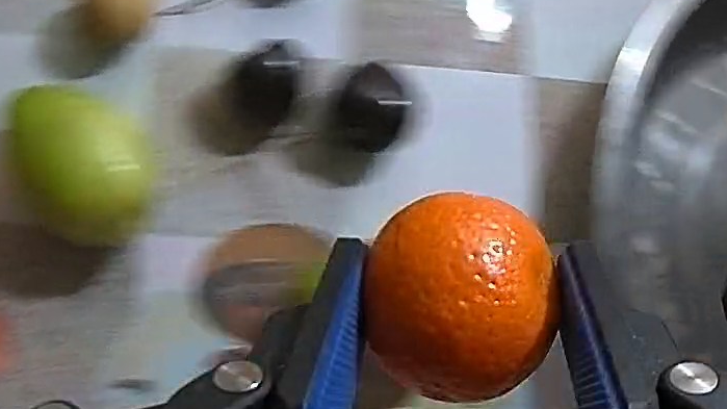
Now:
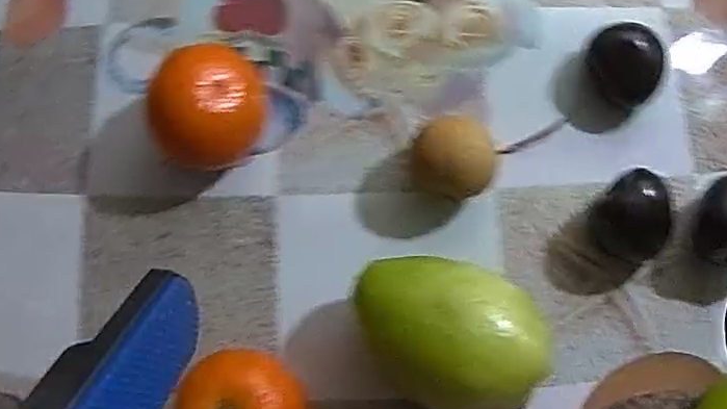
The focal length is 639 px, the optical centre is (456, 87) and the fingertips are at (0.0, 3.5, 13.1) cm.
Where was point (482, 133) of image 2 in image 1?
out of view
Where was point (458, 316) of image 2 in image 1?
[65, 135]
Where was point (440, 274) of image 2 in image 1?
[65, 101]
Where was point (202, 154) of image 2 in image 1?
out of view
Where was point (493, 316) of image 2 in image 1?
[96, 143]
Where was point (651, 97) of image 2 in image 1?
out of view
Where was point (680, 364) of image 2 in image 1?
[302, 238]
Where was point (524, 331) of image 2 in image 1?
[122, 162]
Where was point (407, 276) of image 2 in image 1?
[39, 99]
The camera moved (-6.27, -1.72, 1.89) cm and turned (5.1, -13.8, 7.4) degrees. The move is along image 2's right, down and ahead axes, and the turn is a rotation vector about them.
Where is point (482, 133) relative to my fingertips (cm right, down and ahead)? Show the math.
Same point in image 1: out of view, so can't triangulate
Depth ≈ 18.0 cm
Right of the camera = (x - centre x) × depth / focal length = (482 - 456) × 18.0 / 639 = 0.7 cm
Down from the camera = (y - centre y) × depth / focal length = (133 - 87) × 18.0 / 639 = 1.3 cm
From the fingertips = (right, down, depth) - fingertips = (0.7, 1.3, 18.0) - (0.0, 3.5, 13.1) = (0.7, -2.2, 4.9) cm
Would the fingertips close on that exact spot? no
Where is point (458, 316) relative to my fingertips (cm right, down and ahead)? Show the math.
Same point in image 1: (65, 135)
Lens distortion: too large to triangulate
Depth ≈ 14.6 cm
Right of the camera ≈ 0.0 cm
Down from the camera ≈ 5.5 cm
From the fingertips = (right, down, depth) - fingertips = (0.0, 5.5, 14.6) - (0.0, 3.5, 13.1) = (0.0, 2.0, 1.5) cm
Would the fingertips close on that exact spot? no
